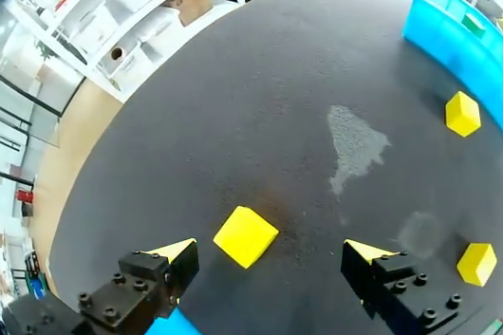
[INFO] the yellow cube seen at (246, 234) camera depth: 12.2 centimeters.
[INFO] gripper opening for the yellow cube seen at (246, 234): 3.1 centimeters.
